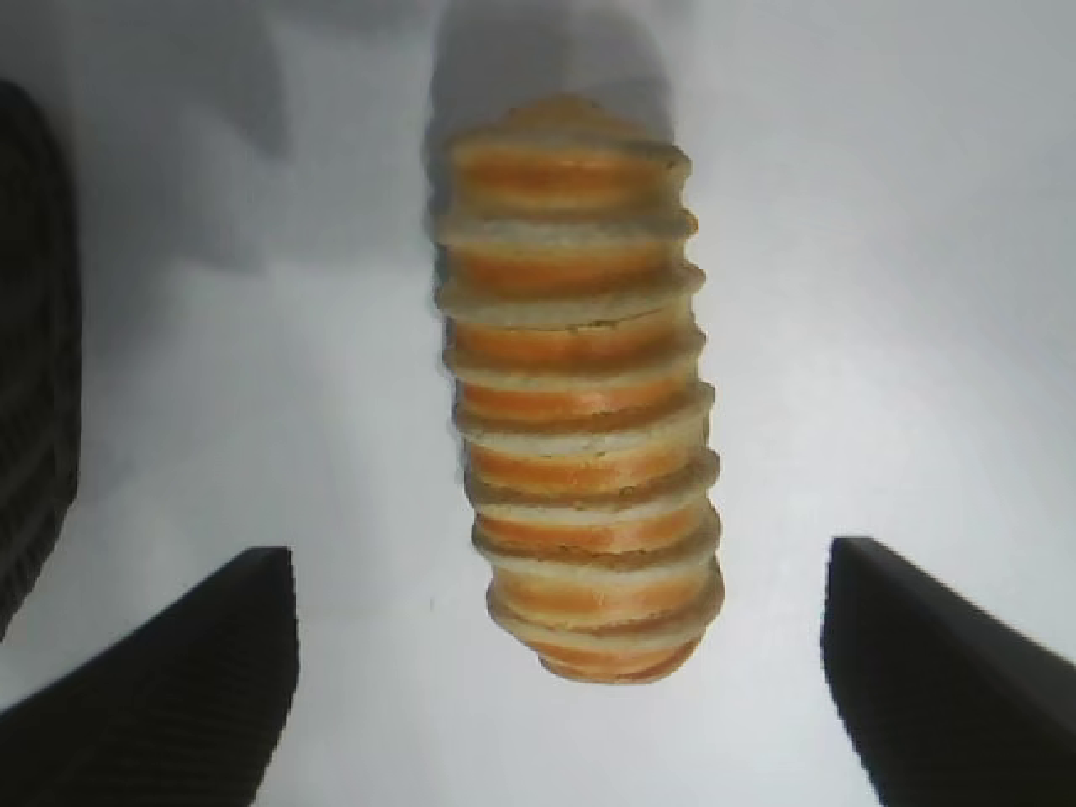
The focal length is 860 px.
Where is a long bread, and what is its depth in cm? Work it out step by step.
Pixel: (574, 385)
Endpoints: (454, 402), (703, 380)
Size in pixels = √((703 − 454)² + (402 − 380)²) = 250 px
True size ≈ 5.5 cm
Distance from the camera = focal length × true size / size in pixels = 860 × 5.5 / 250 = 18.9 cm
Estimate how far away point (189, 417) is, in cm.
23.2
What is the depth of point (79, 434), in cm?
24.0
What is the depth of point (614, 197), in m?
0.177
